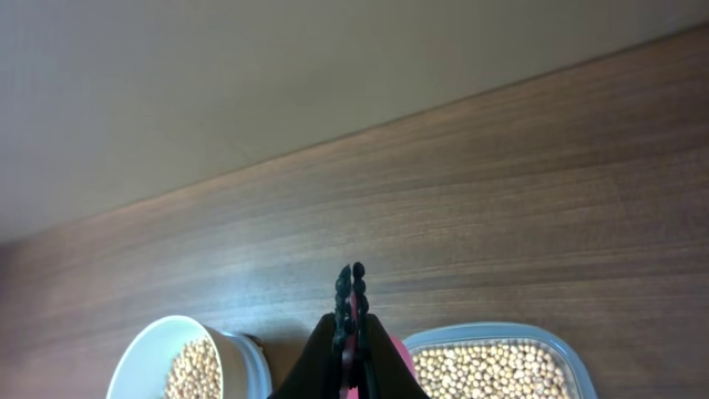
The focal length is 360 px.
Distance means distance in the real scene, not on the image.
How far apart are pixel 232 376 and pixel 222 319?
0.144m

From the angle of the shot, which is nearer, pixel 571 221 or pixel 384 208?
pixel 571 221

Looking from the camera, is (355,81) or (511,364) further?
(355,81)

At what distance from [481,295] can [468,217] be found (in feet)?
0.288

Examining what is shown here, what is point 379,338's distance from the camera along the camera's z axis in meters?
0.077

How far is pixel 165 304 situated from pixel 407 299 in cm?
39.1

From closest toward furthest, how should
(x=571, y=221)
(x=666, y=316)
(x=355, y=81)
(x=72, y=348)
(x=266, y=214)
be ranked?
(x=666, y=316) < (x=571, y=221) < (x=355, y=81) < (x=266, y=214) < (x=72, y=348)

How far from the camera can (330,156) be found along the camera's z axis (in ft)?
1.750

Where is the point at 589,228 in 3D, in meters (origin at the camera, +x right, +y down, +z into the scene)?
(0.239, 0.030, 0.357)

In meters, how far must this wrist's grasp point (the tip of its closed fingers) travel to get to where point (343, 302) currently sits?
0.012

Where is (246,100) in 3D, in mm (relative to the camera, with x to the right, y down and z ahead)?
(-134, -126, 459)

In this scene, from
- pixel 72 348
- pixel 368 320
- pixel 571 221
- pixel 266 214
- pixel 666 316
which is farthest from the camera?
pixel 72 348

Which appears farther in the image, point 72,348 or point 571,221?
point 72,348

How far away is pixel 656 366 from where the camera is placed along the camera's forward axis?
0.977 feet

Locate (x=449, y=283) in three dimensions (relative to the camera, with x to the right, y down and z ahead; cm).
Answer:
(10.8, 9.3, 39.4)

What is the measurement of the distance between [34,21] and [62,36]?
0.070ft

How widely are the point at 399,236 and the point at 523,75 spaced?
0.253 m

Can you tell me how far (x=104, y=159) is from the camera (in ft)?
1.836

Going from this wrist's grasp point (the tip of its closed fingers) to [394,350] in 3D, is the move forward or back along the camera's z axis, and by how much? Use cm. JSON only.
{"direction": "back", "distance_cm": 2.3}

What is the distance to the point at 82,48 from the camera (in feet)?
1.222

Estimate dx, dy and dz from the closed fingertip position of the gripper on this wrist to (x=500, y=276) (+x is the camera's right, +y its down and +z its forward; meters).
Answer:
(0.157, 0.046, 0.280)

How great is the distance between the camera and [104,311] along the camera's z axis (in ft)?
2.021

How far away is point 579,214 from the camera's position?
36.5 cm

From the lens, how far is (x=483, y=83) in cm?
45.5

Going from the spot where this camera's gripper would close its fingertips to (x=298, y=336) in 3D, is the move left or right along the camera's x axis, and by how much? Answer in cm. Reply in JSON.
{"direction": "left", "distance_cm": 6.5}

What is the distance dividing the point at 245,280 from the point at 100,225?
41.8cm

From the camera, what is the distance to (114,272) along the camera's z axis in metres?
0.645
